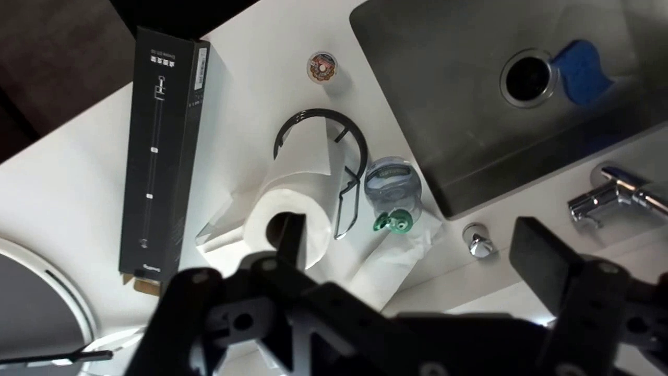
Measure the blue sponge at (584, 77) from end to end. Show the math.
True span ≈ 12.1 cm
Endpoints: (568, 45), (595, 99)
Apparent span = sqrt((595 - 568)^2 + (99 - 45)^2) = 60 px
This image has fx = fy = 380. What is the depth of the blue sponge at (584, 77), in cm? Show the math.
Depth = focal length * true span / apparent span = 380 * 12.1 / 60 = 76.6 cm
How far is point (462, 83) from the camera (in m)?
0.75
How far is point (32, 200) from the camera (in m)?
0.73
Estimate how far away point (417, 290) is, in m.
0.75
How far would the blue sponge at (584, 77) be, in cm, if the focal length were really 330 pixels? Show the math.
Depth = focal length * true span / apparent span = 330 * 12.1 / 60 = 66.5 cm
